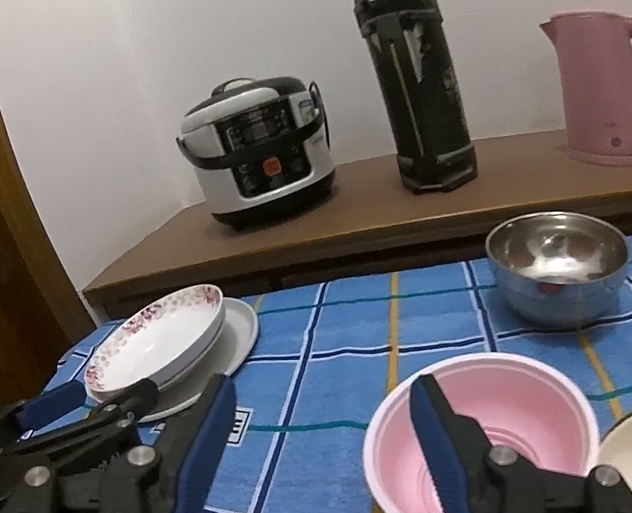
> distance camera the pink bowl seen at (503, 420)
around 19.1 centimeters
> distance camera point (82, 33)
around 59.7 centimeters
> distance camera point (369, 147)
around 77.8 centimeters
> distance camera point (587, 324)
around 24.6 centimeters
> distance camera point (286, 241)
around 46.6 centimeters
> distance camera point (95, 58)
around 64.2 centimeters
